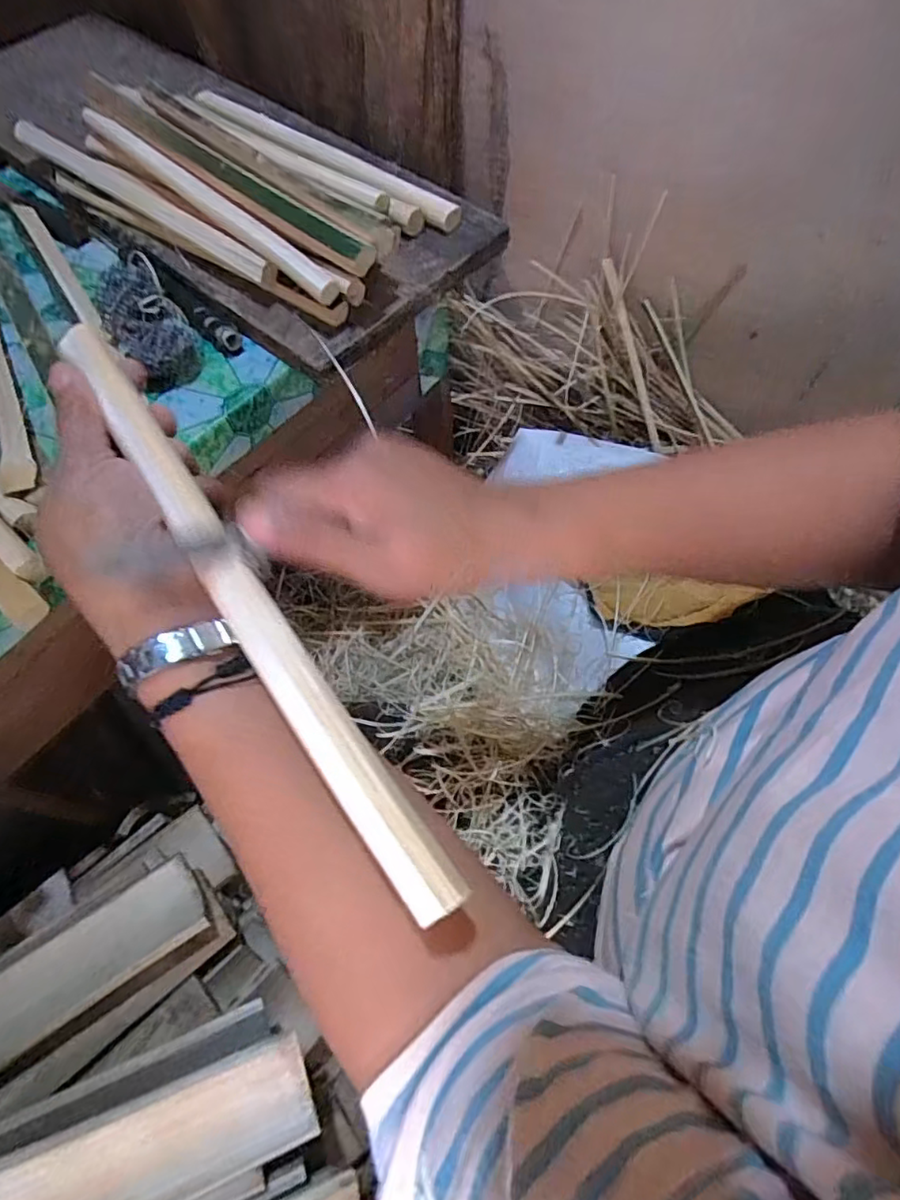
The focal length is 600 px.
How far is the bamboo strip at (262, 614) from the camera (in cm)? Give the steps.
Opposite edges: (65, 333), (449, 915)
Actual size ≈ 28.1 cm
Apparent size = √((449 - 65)² + (915 - 333)²) = 697 px
Distance from the camera = focal length · actual size / apparent size = 600 · 28.1 / 697 = 24.2 cm
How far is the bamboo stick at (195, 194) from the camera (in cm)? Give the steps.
Opposite edges: (84, 108), (338, 299)
Actual size ≈ 23.7 cm
Apparent size = √((338 - 84)² + (299 - 108)²) = 318 px
Distance from the camera = focal length · actual size / apparent size = 600 · 23.7 / 318 = 44.7 cm
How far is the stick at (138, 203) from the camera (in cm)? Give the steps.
Opposite edges: (16, 122), (272, 285)
Actual size ≈ 24.1 cm
Apparent size = √((272 - 16)² + (285 - 122)²) = 303 px
Distance from the camera = focal length · actual size / apparent size = 600 · 24.1 / 303 = 47.7 cm
